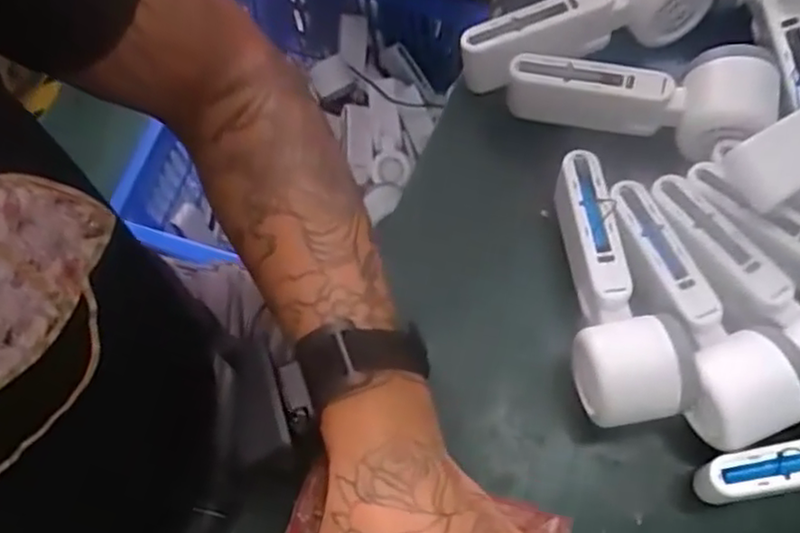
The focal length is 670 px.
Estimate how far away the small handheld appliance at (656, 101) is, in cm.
42.2
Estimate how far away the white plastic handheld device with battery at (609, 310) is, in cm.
39.8
